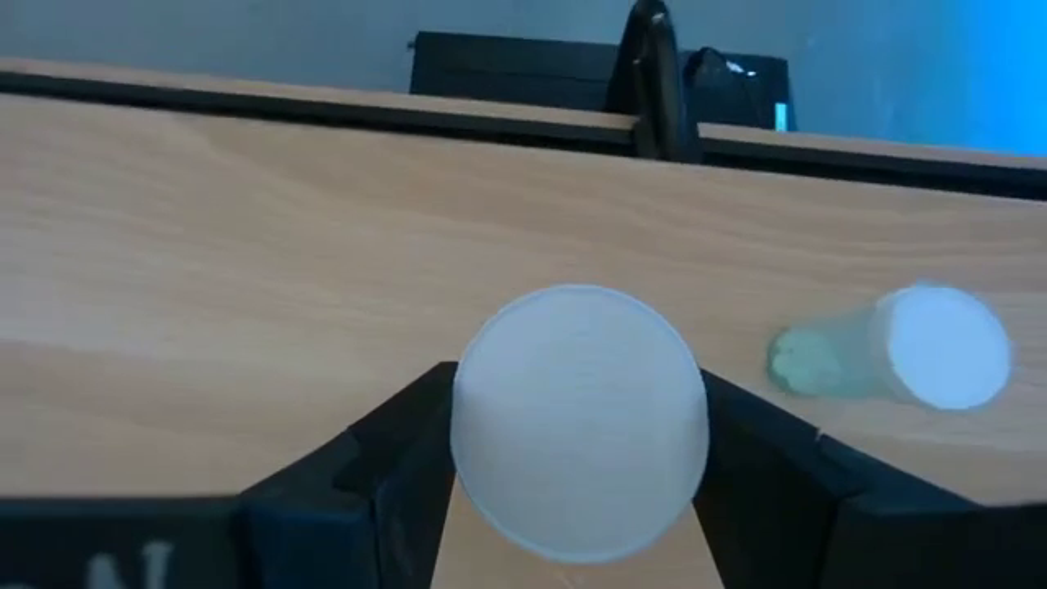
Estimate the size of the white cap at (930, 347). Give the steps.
Real span ≈ 2.6 cm
Opposite edges: (882, 347), (1010, 347)
Apparent span = 1010 - 882 = 128 px
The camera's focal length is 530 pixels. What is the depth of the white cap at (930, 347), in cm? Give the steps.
Depth = focal length · real span / apparent span = 530 · 2.6 / 128 = 10.8 cm
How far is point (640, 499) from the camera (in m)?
0.086
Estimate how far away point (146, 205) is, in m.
0.182
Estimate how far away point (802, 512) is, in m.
0.066
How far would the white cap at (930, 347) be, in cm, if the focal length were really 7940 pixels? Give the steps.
Depth = focal length · real span / apparent span = 7940 · 2.6 / 128 = 161.3 cm
